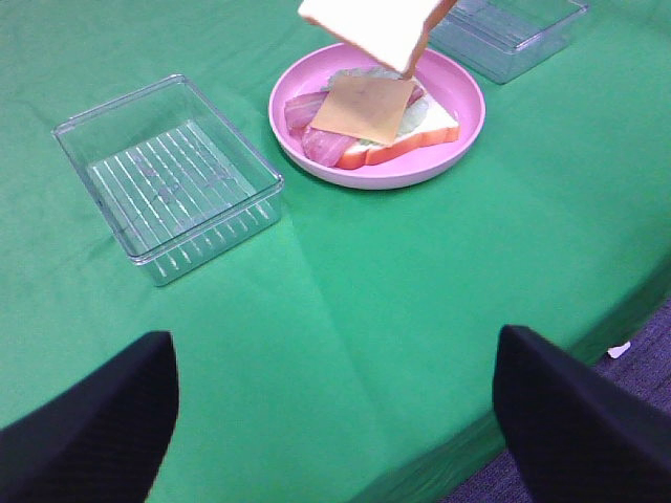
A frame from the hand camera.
[request] Tell me which way, left or right, the TCP should go for the bread slice seen at x=390, y=30.
[reply] right
[request] How far in the gripper's pointing direction does the bread slice seen at x=390, y=30 lie beyond the fingertips? (Unit: centimetres)
[reply] around 31.5 cm
[request] Identify whether the end effector should move up or down in the wrist image to point at the bread slice seen at x=390, y=30.
[reply] up
